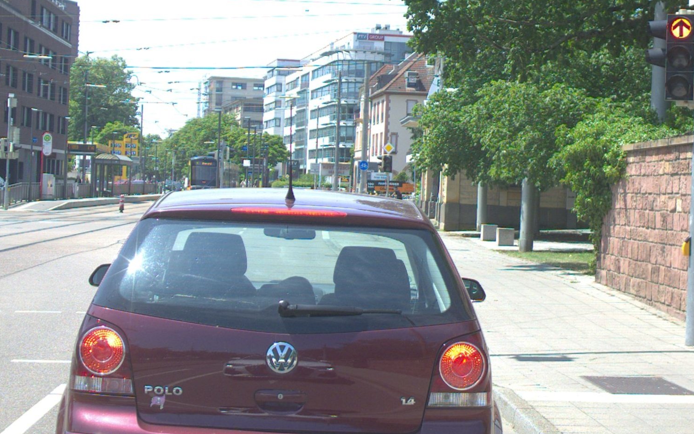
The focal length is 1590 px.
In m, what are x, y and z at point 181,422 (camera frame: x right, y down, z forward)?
(-0.56, 0.69, 5.40)

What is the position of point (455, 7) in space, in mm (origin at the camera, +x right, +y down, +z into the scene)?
(1930, -3703, 28318)

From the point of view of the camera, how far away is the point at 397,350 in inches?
217

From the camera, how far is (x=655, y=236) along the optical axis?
20657 millimetres

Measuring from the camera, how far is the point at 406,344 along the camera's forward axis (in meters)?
5.45

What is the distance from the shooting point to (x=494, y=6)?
26243mm

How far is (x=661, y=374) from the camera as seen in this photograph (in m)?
13.0

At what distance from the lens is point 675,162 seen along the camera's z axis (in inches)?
778

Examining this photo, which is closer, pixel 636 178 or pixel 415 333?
pixel 415 333

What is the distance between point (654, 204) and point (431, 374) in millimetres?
15697

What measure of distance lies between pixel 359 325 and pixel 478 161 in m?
47.5

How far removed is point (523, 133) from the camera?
40391 millimetres

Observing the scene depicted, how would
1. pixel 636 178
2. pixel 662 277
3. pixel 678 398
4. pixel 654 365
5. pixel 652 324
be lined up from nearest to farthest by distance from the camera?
pixel 678 398 < pixel 654 365 < pixel 652 324 < pixel 662 277 < pixel 636 178

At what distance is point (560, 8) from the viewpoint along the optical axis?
2922 centimetres

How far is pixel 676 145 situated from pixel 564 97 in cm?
1921

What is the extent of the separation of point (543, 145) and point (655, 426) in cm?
3075

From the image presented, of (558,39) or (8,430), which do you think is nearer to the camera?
(8,430)

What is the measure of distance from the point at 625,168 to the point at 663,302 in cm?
252

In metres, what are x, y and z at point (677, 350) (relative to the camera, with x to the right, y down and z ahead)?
(3.12, 1.26, 15.08)

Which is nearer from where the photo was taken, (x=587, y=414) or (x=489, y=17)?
(x=587, y=414)

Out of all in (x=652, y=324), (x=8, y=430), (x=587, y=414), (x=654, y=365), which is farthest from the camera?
(x=652, y=324)

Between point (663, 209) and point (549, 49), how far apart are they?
30.7 ft

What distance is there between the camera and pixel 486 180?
51327 millimetres
